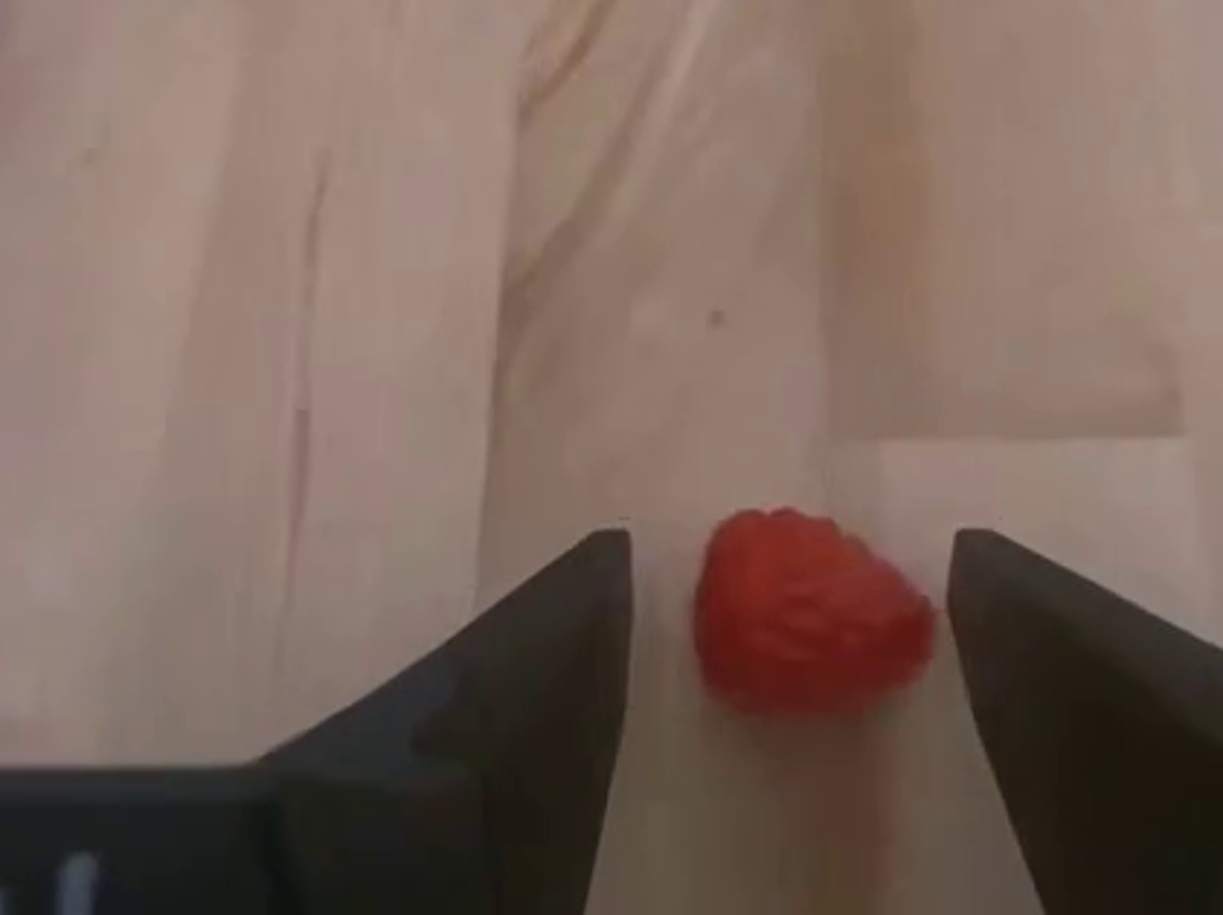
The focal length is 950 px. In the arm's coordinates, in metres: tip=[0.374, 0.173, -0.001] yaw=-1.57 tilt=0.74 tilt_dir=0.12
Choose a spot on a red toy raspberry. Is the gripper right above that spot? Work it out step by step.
Red toy raspberry: pixel (806, 614)
Going straight down, the gripper lands at: (806, 559)
Gap right in the picture ≈ 0.000 m
Gap up in the picture ≈ -0.007 m
Picture right, in the arm's axes = (cos(yaw), sin(yaw)) = (cos(-1.57), sin(-1.57)) = (0.001, -1.000)
Picture up, in the arm's axes = (-sin(yaw), cos(yaw)) = (1.000, 0.001)
Move = gap right * picture right + gap up * picture up = 0.000 * (0.001, -1.000) + (-0.007) * (1.000, 0.001) = (-0.007, 0.000) m
New position = tip + move = (0.374, 0.173) + (-0.007, 0.000) = (0.367, 0.173) m
Length of the move = sqrt((-0.007)^2 + 0.000^2) = 0.007 m
Lined up (within 0.02 m)? 0.007 < 0.02, so yes
